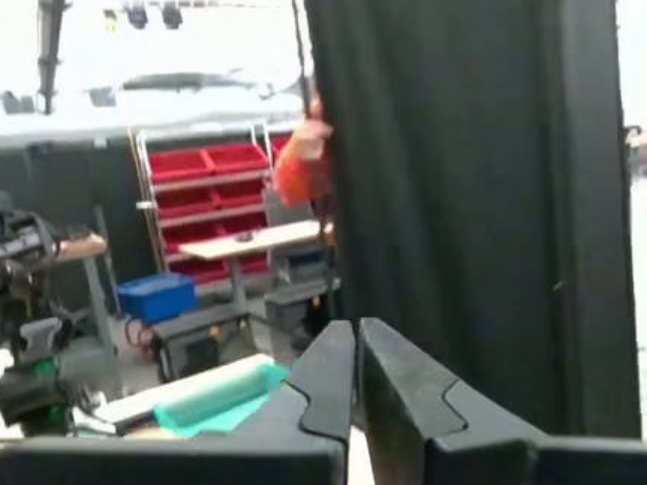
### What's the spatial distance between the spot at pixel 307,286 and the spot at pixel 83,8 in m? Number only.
2.3

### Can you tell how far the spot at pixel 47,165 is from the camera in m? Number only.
3.5

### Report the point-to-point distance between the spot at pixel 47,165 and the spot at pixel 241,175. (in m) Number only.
1.5

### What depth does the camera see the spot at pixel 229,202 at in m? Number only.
3.9

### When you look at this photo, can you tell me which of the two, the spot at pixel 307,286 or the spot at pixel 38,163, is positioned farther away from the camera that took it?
spot at pixel 38,163

